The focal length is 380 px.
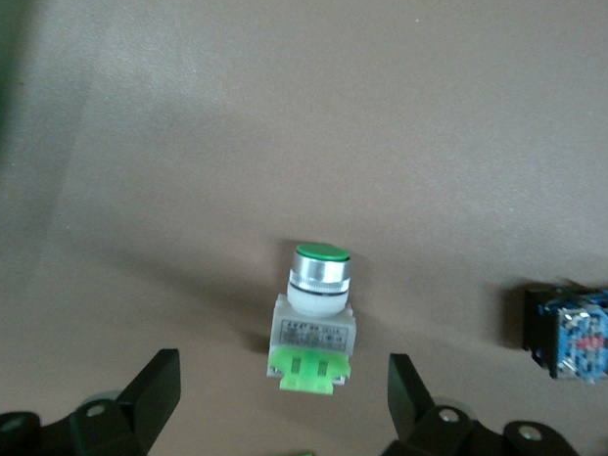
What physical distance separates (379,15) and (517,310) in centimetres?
15.6

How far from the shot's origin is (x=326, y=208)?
0.181 m

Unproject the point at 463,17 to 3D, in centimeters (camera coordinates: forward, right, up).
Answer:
(16.6, 7.0, 9.3)

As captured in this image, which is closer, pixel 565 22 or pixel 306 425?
pixel 565 22

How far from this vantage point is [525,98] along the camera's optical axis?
0.561 feet

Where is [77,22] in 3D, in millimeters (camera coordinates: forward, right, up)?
(169, -100, 91)

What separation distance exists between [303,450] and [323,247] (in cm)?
11.6

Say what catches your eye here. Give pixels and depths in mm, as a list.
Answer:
- green-faced button (314,312): 161 mm

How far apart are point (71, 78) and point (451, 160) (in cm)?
17.8

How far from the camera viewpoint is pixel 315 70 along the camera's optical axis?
0.560ft

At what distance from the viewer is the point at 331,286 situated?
0.527ft

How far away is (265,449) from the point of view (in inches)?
8.02

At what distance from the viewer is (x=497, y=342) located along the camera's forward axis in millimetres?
191

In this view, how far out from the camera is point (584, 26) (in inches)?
6.51

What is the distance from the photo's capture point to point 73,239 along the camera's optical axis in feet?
0.611

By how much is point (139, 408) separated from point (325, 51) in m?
0.157

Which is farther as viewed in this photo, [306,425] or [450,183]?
[306,425]
